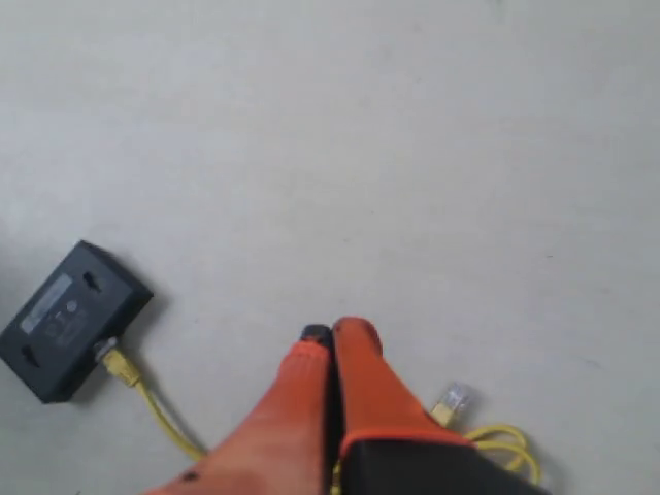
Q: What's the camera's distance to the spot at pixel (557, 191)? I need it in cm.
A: Estimated at 31.1 cm.
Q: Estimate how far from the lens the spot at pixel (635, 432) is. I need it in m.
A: It's 0.274 m away.
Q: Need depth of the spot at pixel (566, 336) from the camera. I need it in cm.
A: About 29.0 cm.
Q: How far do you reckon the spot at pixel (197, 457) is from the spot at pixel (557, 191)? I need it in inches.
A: About 10.5 in, straight-line.
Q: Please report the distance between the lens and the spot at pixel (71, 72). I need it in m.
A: It's 0.381 m away.
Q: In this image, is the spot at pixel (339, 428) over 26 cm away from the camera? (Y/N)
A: N
